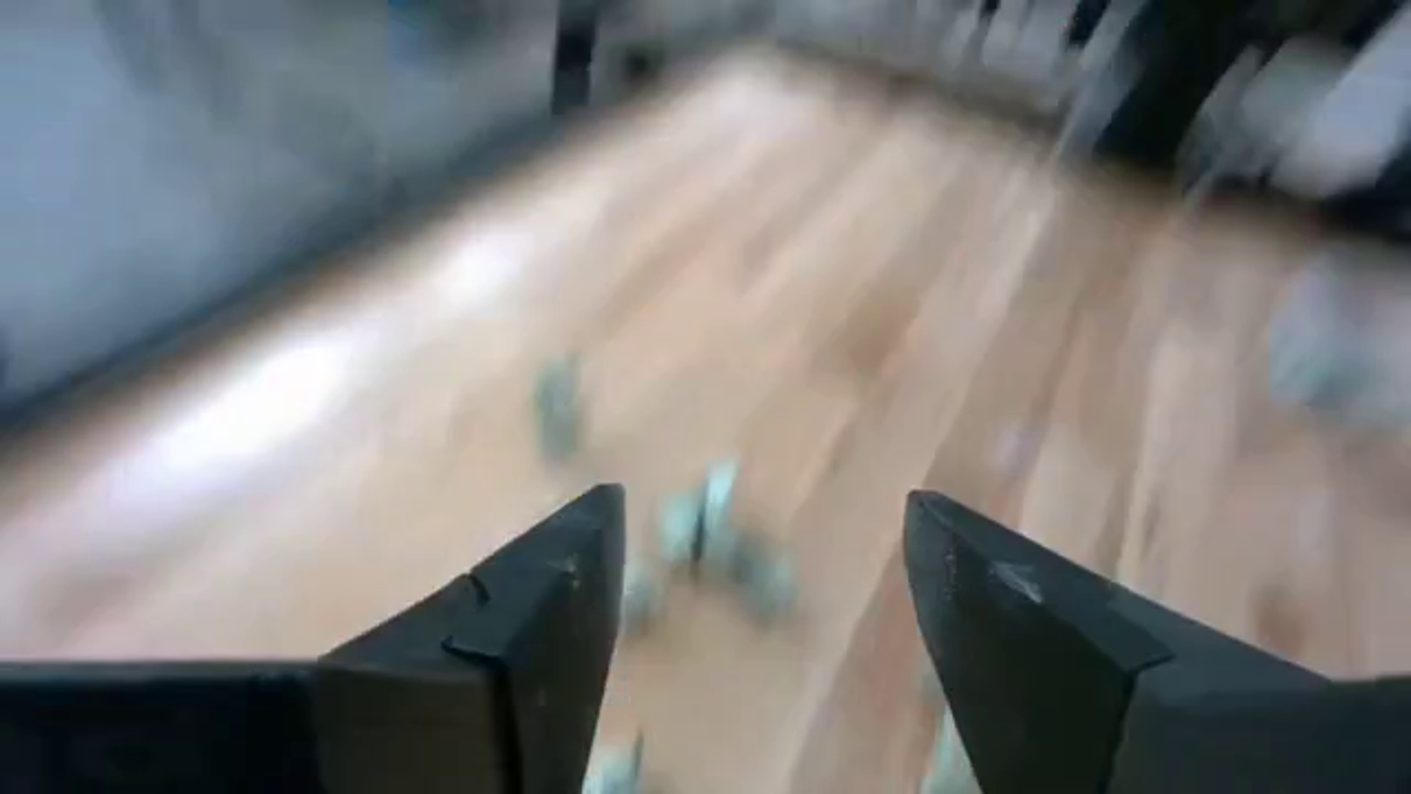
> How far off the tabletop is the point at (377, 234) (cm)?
Approximately 0.0 cm.
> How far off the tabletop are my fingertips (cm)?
Approximately 15.9 cm.
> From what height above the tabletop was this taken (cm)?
Approximately 25.0 cm.
